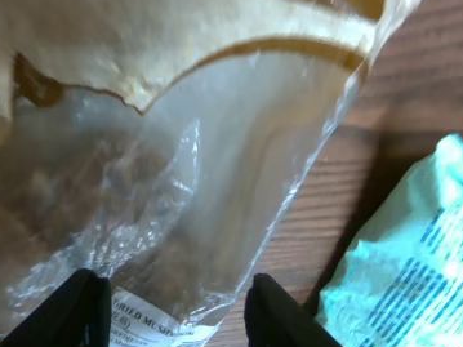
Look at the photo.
fingertips—the soft teal plastic packet at x=454, y=254 distance? I need it in m. Digits only.

0.114

